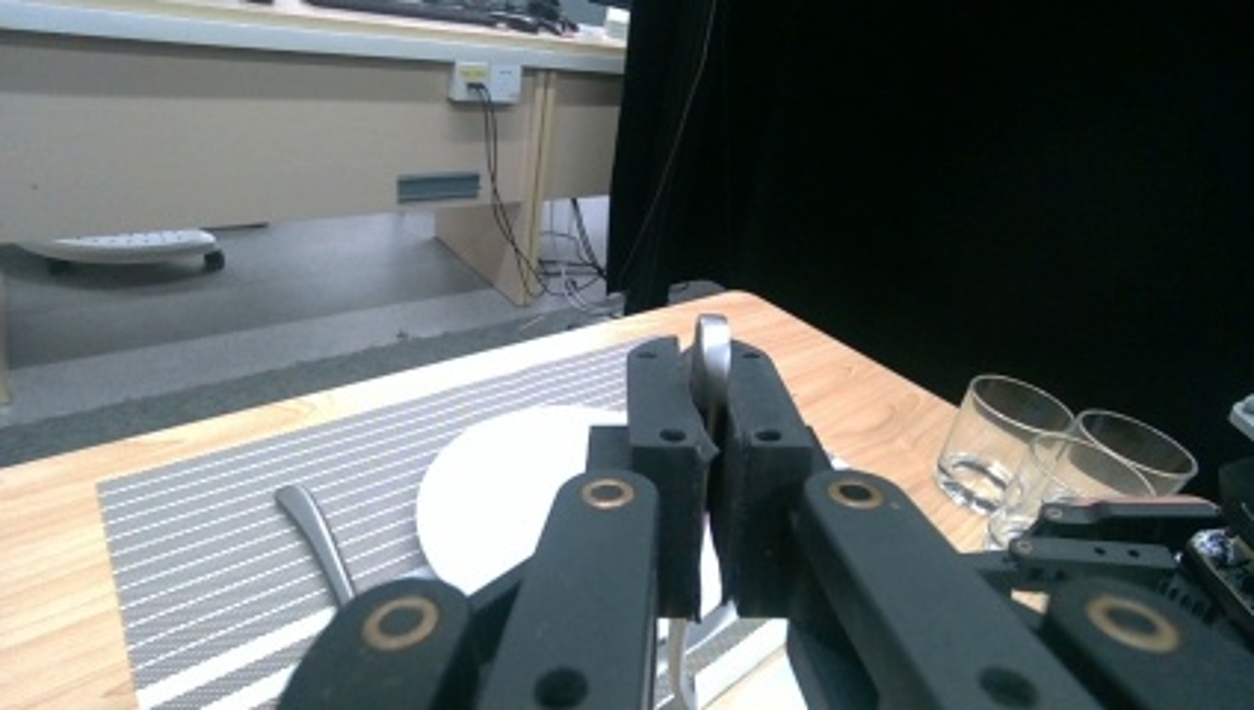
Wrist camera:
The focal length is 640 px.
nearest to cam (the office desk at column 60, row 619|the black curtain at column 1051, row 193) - the office desk
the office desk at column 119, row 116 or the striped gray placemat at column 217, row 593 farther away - the office desk
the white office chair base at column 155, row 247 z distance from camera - 63.5 inches
